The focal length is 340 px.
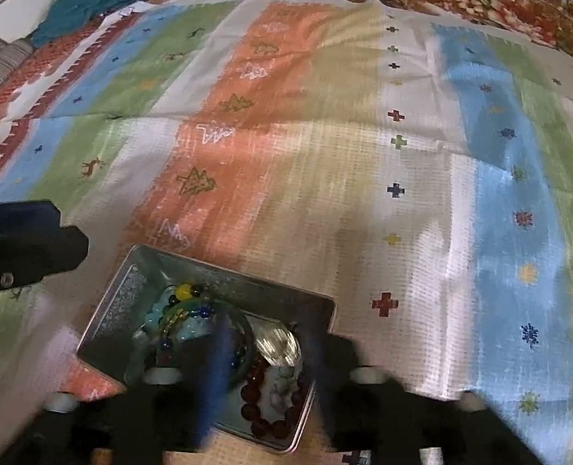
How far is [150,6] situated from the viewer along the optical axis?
0.62m

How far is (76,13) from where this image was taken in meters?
0.60

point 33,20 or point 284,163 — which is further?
point 33,20

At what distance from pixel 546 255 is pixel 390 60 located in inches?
12.85

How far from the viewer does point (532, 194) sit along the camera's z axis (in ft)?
0.95

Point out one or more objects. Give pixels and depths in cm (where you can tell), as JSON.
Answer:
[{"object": "tin", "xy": [118, 307], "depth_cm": 20.4}, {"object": "ring", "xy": [279, 341]}]

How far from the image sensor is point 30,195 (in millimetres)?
324

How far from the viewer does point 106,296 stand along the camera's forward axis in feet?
0.62

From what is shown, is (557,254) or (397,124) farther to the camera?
(397,124)

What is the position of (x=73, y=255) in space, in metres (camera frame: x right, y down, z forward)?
(-0.078, 0.008, 0.106)

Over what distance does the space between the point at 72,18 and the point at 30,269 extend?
2.900 ft

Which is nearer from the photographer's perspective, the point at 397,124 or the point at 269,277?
the point at 269,277

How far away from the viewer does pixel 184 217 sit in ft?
0.98

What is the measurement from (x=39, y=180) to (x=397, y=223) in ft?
1.34

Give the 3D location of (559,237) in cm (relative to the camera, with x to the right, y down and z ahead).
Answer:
(27.9, 0.5, 26.3)

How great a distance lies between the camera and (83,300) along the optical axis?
0.809 ft

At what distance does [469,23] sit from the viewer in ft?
1.68

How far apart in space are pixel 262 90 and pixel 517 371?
401 mm
